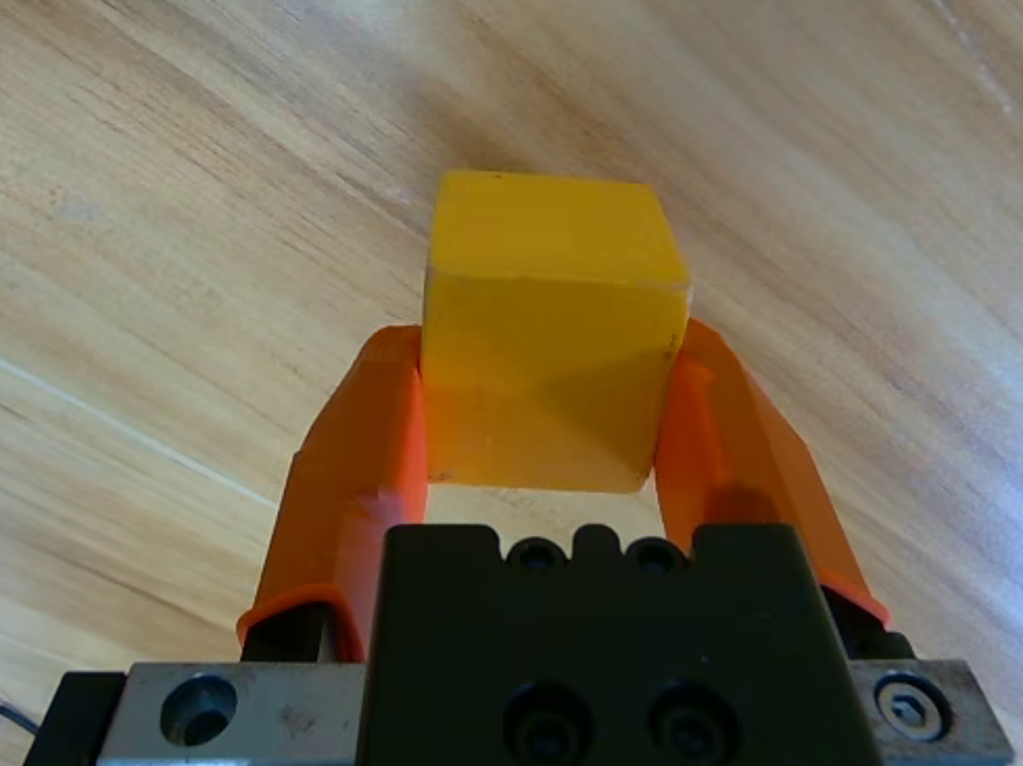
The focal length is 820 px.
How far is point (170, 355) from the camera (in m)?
0.199
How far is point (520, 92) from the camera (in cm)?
16.2
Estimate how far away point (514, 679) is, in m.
0.068
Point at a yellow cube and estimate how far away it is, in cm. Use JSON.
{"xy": [556, 289], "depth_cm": 11.9}
